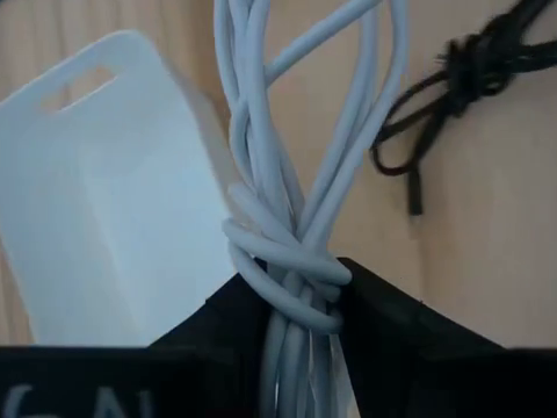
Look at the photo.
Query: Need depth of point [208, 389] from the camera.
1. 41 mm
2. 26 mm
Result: 1.
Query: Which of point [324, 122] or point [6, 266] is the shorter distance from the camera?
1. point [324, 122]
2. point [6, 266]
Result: 1.
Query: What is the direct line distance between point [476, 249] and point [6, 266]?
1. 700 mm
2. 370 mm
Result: 2.
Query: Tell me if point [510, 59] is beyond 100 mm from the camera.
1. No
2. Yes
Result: 2.
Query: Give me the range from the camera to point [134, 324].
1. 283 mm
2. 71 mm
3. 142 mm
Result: 1.
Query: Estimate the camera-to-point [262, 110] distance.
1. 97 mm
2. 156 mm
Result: 1.
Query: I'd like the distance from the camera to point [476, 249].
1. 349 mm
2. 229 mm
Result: 2.
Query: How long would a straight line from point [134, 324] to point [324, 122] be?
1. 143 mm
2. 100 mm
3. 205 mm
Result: 3.
